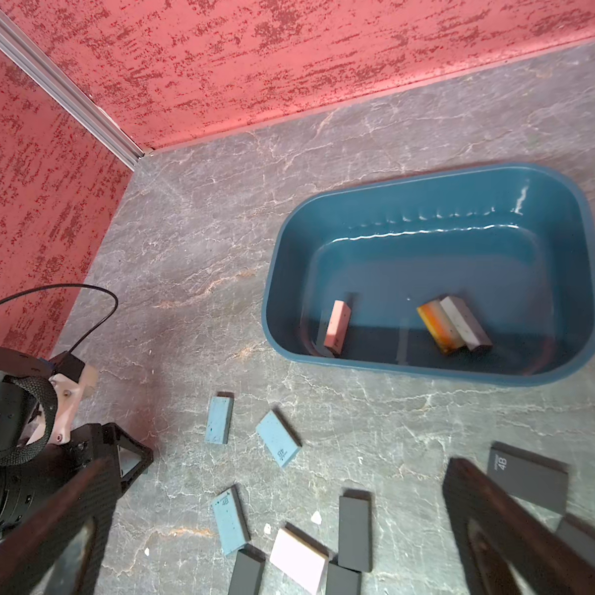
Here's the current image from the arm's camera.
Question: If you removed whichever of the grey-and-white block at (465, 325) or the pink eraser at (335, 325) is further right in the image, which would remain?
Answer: the pink eraser

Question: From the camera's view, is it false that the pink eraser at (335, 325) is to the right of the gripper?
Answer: no

